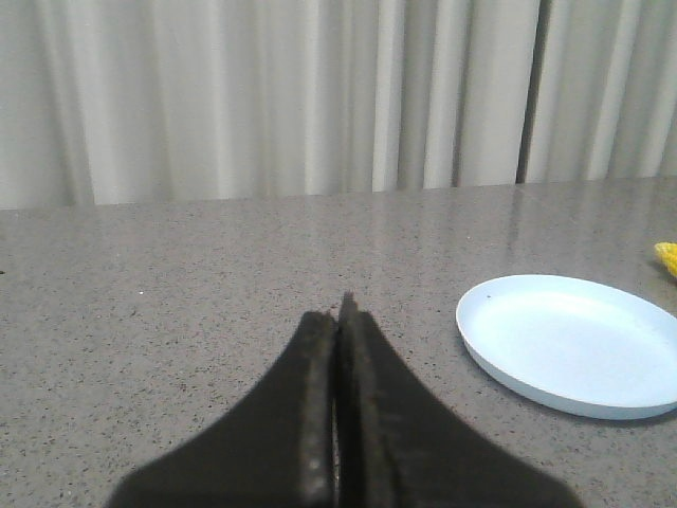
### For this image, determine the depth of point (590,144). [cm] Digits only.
87.6

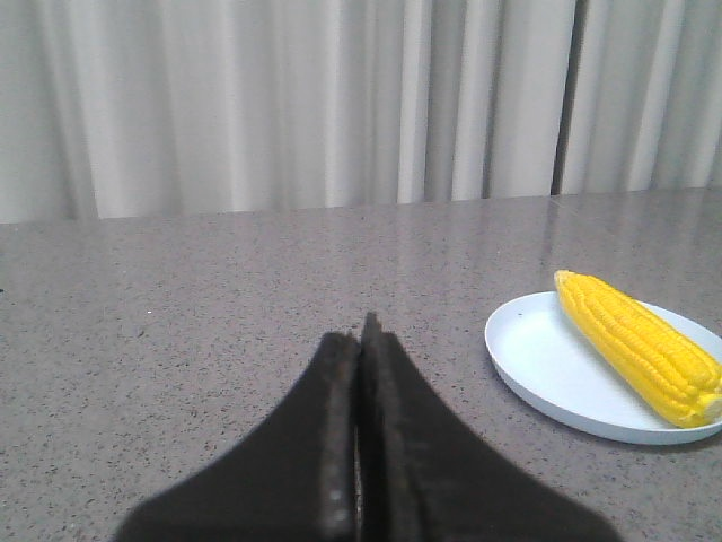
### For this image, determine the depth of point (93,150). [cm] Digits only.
72.7

